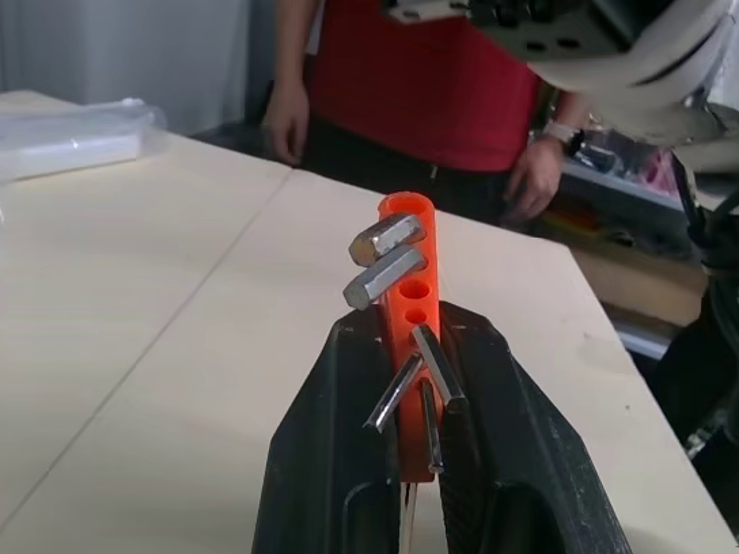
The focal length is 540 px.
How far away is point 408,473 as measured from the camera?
7.6 centimetres

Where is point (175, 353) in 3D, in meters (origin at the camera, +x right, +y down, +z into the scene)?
(-0.125, 0.050, 0.343)

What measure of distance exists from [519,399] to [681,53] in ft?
0.48

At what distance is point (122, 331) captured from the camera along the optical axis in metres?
0.35

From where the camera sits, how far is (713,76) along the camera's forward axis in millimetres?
187

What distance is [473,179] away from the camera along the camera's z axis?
846 mm

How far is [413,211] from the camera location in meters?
0.09

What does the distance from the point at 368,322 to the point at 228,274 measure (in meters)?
0.38

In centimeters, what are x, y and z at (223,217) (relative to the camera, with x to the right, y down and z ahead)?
(-14.6, -5.9, 53.2)

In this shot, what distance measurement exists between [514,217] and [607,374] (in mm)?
418

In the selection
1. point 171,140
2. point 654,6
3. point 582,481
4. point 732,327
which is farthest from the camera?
point 171,140

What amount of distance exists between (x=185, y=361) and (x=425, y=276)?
0.945 feet

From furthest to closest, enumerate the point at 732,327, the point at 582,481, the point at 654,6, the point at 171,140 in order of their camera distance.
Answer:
the point at 171,140
the point at 732,327
the point at 654,6
the point at 582,481

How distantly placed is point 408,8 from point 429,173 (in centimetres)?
70.2

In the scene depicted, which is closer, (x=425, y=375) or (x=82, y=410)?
(x=425, y=375)

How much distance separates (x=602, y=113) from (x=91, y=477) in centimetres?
27.6

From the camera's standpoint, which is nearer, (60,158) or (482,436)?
(482,436)

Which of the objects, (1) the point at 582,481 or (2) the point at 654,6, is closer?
(1) the point at 582,481

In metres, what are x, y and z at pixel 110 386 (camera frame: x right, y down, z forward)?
(-0.150, 0.064, 0.305)

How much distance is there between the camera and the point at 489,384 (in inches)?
2.78

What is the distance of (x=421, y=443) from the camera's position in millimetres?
76

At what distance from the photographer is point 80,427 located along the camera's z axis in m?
0.28

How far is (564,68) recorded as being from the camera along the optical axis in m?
0.17
